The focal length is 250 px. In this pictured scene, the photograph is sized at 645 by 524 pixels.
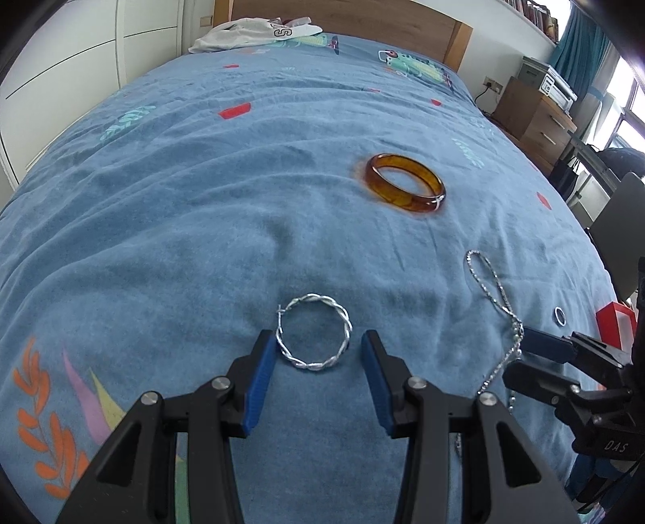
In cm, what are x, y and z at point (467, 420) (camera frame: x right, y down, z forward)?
(5.0, 5.0, 6.1)

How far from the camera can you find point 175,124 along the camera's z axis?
21.0cm

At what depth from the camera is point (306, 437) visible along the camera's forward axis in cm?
9.5

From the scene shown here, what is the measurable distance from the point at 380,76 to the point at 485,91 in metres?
1.354

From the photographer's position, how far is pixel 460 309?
14.1 centimetres

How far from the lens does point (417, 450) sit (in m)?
0.050

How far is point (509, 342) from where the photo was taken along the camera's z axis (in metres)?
0.132

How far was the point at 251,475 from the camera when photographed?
0.081 metres

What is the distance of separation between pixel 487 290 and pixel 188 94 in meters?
0.460

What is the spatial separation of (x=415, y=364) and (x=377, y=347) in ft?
0.122

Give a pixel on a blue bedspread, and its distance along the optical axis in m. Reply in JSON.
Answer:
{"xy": [201, 209], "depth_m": 0.146}

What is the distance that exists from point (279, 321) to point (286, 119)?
0.219 metres

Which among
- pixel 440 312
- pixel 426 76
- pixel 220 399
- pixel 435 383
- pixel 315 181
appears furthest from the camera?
pixel 426 76

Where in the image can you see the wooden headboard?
[363,20]

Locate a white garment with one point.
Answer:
[250,34]

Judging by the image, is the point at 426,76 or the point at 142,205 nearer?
the point at 142,205

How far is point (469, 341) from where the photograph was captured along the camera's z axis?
0.427 feet

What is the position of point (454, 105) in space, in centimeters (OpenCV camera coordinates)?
(43.1, -53.3, 57.4)

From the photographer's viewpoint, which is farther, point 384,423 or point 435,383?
point 435,383

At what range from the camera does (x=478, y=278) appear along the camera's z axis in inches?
6.14
